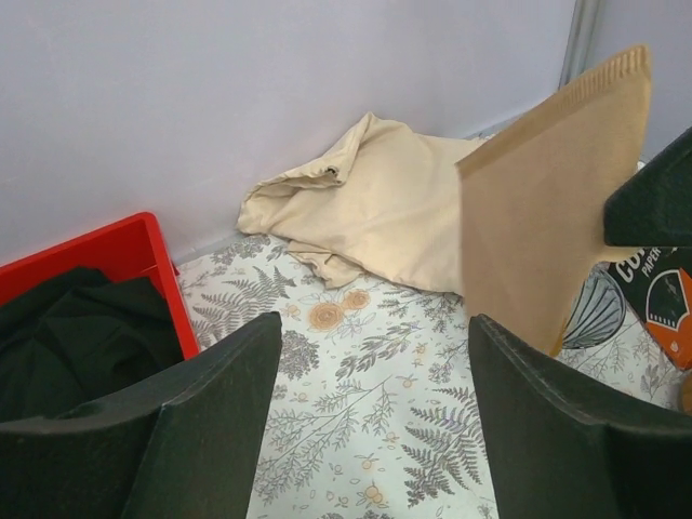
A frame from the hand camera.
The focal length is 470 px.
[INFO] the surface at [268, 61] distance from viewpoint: 21.4 inches.
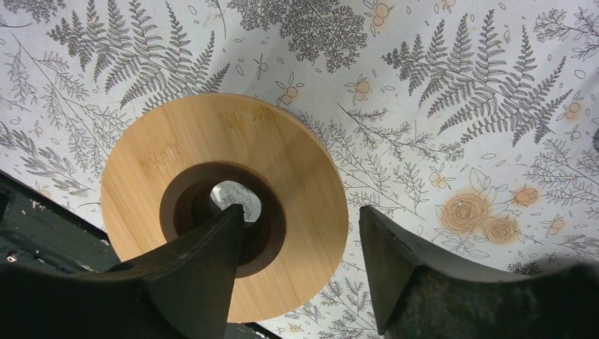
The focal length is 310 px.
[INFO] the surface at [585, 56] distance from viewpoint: 9.5 inches.
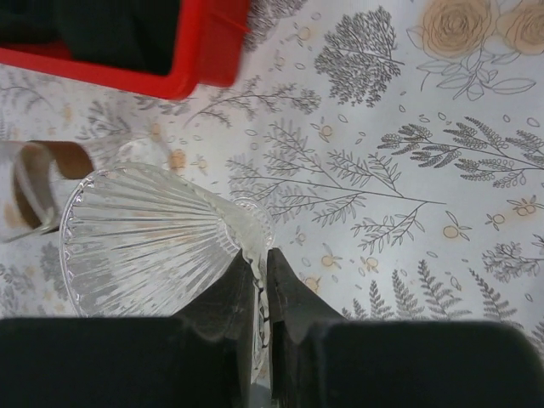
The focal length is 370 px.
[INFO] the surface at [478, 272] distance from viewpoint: 9.2 inches.
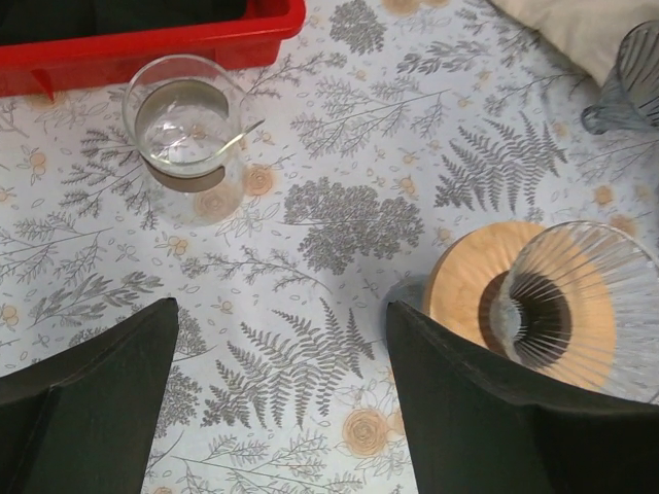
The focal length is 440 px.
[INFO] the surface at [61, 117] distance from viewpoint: 14.5 inches.
